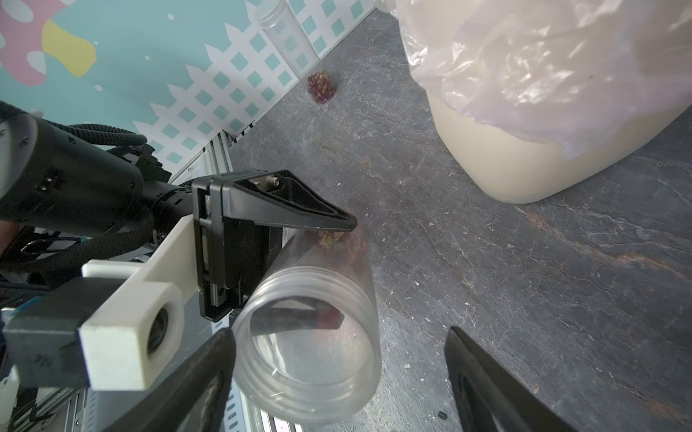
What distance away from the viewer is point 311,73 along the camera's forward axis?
1.555 ft

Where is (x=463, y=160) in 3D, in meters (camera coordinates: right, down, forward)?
(0.151, -0.056, 0.295)

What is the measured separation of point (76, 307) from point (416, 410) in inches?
12.05

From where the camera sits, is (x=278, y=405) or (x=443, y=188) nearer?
(x=278, y=405)

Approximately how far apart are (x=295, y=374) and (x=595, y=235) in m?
0.318

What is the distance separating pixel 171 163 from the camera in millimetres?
665

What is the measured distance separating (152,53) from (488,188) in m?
0.654

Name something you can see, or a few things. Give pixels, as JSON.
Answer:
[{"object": "held jar", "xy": [310, 336]}]

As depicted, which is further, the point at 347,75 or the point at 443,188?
the point at 347,75

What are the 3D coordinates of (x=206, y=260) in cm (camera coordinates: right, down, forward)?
(-8.5, 3.1, 15.4)

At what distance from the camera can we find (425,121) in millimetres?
386

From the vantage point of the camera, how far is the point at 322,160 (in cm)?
45.9

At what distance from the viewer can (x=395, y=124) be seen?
0.410 m

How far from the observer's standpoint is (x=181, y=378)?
2.72 inches

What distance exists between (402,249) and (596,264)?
7.63 inches

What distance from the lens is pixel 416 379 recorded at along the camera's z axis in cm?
27.5

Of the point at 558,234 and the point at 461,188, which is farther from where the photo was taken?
the point at 461,188

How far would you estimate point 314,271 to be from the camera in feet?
0.359
